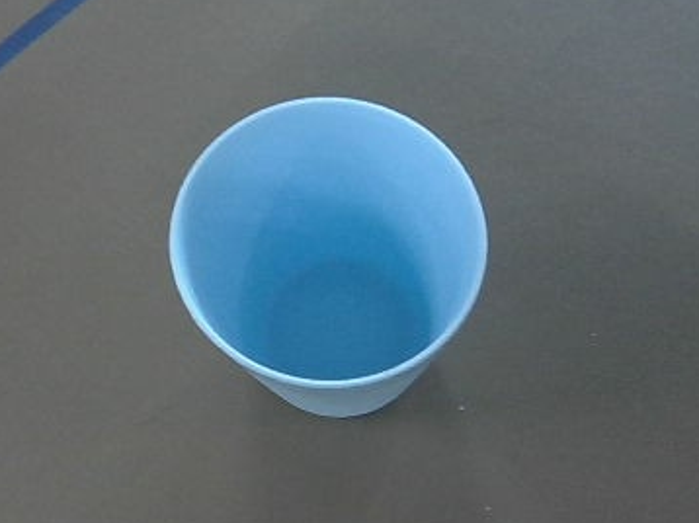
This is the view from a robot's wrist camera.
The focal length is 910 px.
How far apart are the point at (524,518) and the point at (516,188) in real space, point to point? Answer: 108 mm.
The point at (319,100) or the point at (524,518): which one is farther away from the camera? Answer: The point at (524,518).
Looking at this photo, what's the depth of the point at (516,188)? Answer: 313 mm.
Tell me the distance from the viewpoint to the point at (411,153). Answer: 240 mm.
